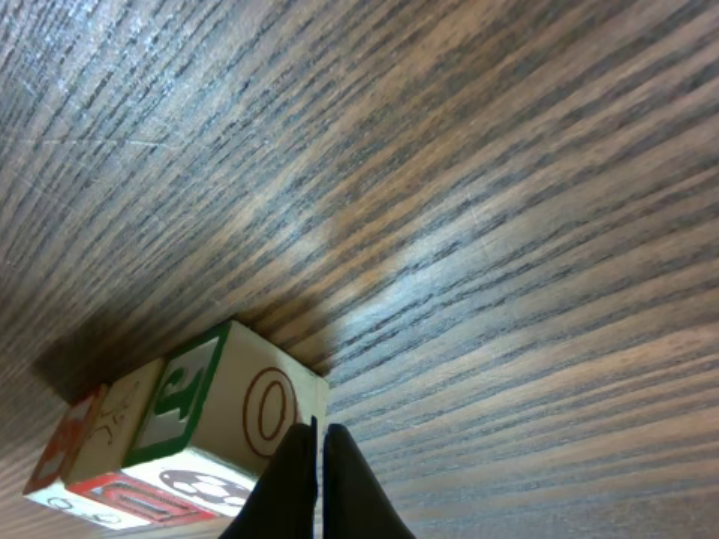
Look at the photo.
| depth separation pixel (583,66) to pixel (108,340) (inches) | 2.2 |
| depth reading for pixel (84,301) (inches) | 4.1 |
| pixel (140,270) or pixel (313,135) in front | pixel (313,135) |
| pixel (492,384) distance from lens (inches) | 4.4 |
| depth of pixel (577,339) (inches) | 3.8 |
